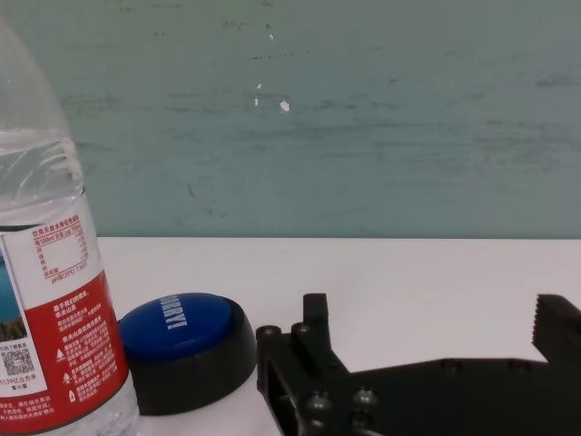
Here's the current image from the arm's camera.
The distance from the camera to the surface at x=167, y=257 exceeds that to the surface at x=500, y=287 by 118mm.
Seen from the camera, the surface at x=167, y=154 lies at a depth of 532mm.
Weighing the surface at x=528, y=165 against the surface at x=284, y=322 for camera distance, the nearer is the surface at x=284, y=322.
